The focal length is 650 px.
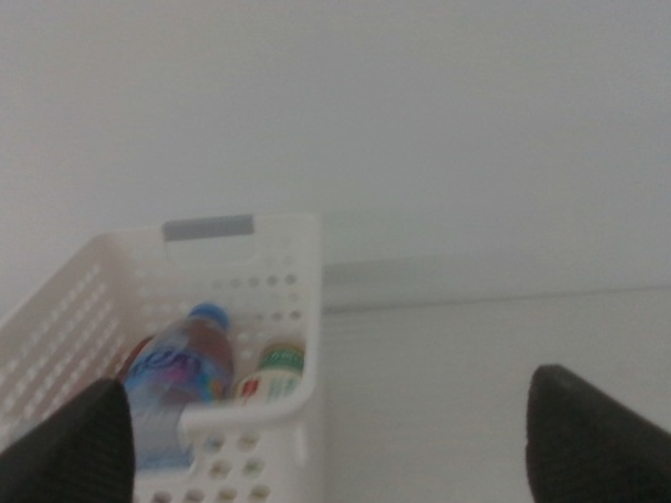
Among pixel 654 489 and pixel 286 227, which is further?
pixel 286 227

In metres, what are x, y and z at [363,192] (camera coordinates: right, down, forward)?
(0.027, -0.056, 0.618)

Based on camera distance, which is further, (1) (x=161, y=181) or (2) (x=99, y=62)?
(1) (x=161, y=181)

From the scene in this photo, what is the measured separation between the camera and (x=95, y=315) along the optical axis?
1.570 feet

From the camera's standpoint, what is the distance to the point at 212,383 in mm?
386

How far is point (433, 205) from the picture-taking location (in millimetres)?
622

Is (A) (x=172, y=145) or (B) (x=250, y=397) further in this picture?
(A) (x=172, y=145)

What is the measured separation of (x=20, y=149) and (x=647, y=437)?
622mm

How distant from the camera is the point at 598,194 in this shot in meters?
0.613

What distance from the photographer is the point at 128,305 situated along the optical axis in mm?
534

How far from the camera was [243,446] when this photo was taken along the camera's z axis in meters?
0.269

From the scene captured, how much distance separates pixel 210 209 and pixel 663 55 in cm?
42.3

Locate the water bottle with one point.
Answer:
[178, 384]

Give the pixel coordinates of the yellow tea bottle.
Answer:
[270, 373]

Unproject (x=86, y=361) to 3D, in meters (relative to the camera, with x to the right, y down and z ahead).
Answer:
(-0.177, 0.079, 0.457)

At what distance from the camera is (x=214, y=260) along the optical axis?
20.42 inches

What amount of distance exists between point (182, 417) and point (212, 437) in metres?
0.015

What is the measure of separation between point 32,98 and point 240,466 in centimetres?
44.7

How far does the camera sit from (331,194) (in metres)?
0.619
